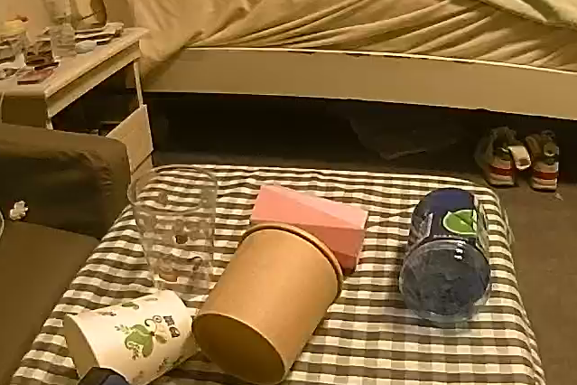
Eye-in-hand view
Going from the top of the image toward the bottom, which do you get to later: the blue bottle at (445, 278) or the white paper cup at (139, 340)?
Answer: the white paper cup
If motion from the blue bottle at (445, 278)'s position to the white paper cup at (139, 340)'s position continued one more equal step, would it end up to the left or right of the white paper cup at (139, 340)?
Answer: left
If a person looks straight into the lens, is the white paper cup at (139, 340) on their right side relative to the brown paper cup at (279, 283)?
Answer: yes
